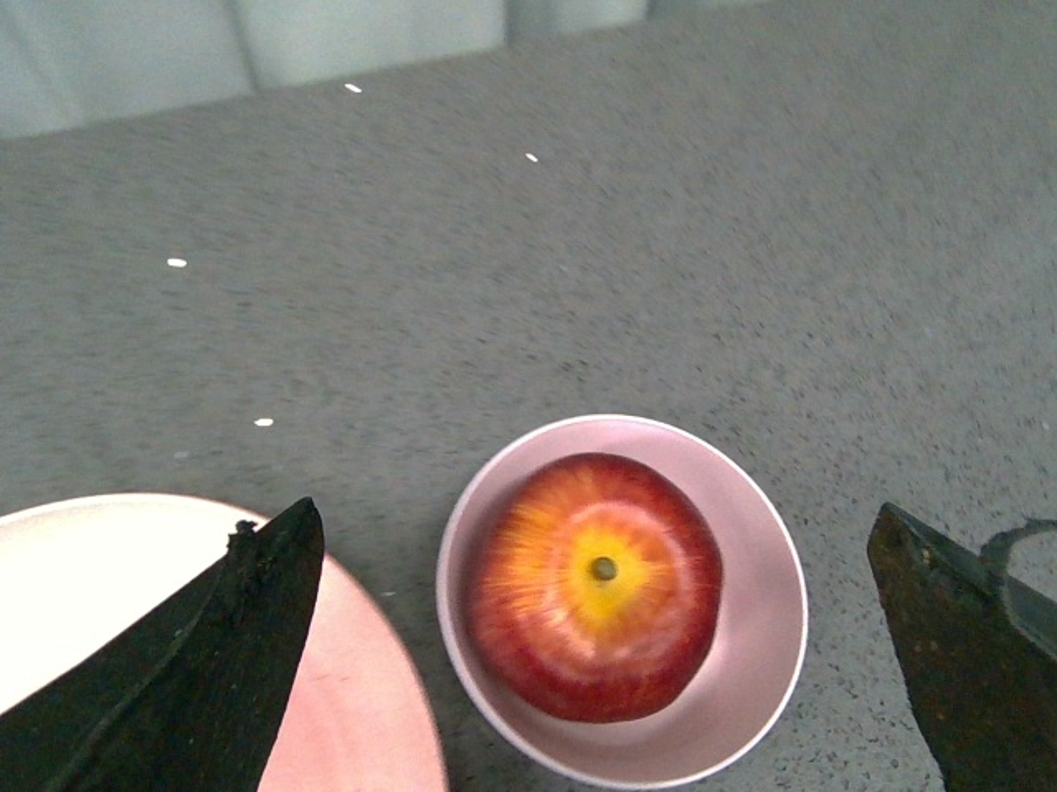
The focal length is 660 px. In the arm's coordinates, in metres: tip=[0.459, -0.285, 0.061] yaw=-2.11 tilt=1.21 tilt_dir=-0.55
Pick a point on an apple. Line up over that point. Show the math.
Apple: at (595, 584)
Going straight down, the gripper lands at: (548, 712)
Gap right in the image ~ 0.013 m
Gap up in the image ~ 0.030 m
Image right, in the arm's axes = (cos(yaw), sin(yaw)) = (cos(-2.11), sin(-2.11)) = (-0.513, -0.858)
Image up, in the arm's axes = (-sin(yaw), cos(yaw)) = (0.858, -0.513)
Move = gap right * image right + gap up * image up = 0.013 * (-0.513, -0.858) + 0.030 * (0.858, -0.513) = (0.019, -0.027) m
Goal = tip + move = (0.459, -0.285) + (0.019, -0.027) = (0.478, -0.312) m
Distance to move = sqrt(0.019**2 + (-0.027)**2) = 0.033 m
Lined up already (within 0.02 m)? 0.033 >= 0.02, so no
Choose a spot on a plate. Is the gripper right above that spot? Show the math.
Plate: at (99, 627)
Going straight down, the gripper lands at: (548, 712)
Gap right in the image ~ -0.152 m
Gap up in the image ~ 0.034 m
Image right, in the arm's axes = (cos(yaw), sin(yaw)) = (cos(-2.11), sin(-2.11)) = (-0.513, -0.858)
Image up, in the arm's axes = (-sin(yaw), cos(yaw)) = (0.858, -0.513)
Move = gap right * image right + gap up * image up = -0.152 * (-0.513, -0.858) + 0.034 * (0.858, -0.513) = (0.107, 0.113) m
Goal = tip + move = (0.459, -0.285) + (0.107, 0.113) = (0.566, -0.172) m
Distance to move = sqrt(0.107**2 + 0.113**2) = 0.156 m
Lined up (within 0.02 m)? 0.156 >= 0.02, so no
